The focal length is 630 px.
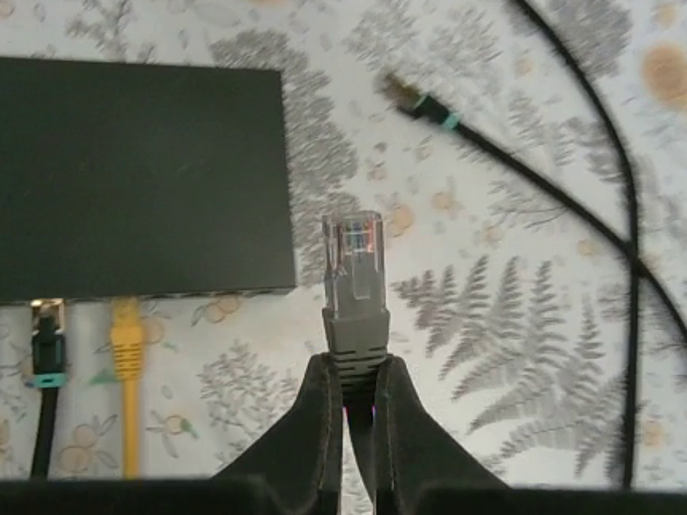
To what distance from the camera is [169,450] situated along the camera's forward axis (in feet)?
0.89

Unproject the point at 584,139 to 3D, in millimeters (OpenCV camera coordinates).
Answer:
(137, -67, 353)

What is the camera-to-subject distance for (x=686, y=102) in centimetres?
37.7

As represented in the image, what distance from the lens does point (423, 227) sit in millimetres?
319

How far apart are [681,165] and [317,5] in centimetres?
23.1

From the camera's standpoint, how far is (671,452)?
33.2 centimetres

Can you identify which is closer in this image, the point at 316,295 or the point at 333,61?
the point at 316,295

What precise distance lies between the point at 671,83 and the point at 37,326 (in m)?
0.37

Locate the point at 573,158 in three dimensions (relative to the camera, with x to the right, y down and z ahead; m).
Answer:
(0.129, -0.055, 0.349)

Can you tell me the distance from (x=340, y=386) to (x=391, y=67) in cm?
24.4

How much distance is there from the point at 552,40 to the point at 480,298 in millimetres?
157

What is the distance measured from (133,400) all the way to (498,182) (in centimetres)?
21.0

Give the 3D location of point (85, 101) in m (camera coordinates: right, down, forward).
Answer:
(-0.106, -0.064, 0.263)

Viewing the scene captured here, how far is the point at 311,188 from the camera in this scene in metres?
0.31

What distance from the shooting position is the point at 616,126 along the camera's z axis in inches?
14.06

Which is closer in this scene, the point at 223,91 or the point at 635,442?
the point at 223,91

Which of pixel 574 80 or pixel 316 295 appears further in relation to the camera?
pixel 574 80

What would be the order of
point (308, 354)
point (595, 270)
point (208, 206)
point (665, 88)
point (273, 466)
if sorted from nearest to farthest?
1. point (273, 466)
2. point (208, 206)
3. point (308, 354)
4. point (595, 270)
5. point (665, 88)

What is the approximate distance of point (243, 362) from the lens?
0.28 meters

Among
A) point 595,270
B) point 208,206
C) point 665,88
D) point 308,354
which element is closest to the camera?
point 208,206

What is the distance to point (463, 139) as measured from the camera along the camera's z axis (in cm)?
33.3

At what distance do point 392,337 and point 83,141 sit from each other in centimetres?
16.2

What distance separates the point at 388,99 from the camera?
32.6 cm
